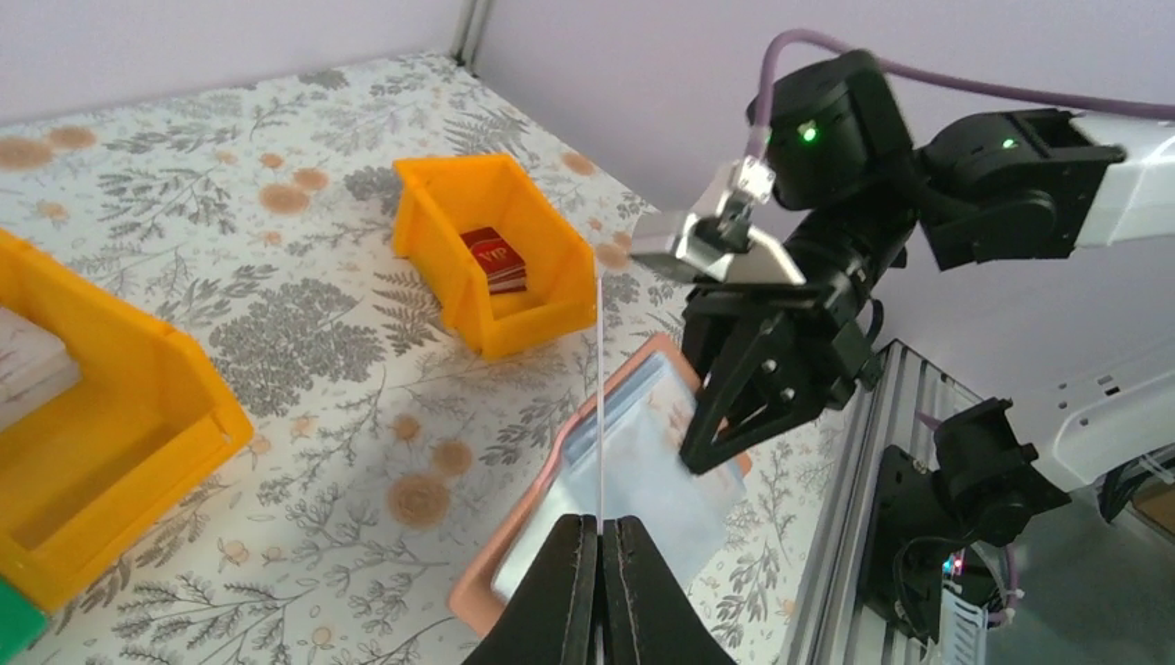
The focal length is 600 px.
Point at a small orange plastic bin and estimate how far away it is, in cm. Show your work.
Location: (467, 193)
Edges: (429, 159), (554, 337)
Size in the image = √((554 - 429)² + (337 - 159)²) = 218 px
Actual size ≈ 18.7 cm
Depth = focal length · actual size / size in the image = 600 · 18.7 / 218 = 51.5 cm
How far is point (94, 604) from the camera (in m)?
0.294
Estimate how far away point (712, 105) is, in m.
0.752
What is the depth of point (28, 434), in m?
0.327
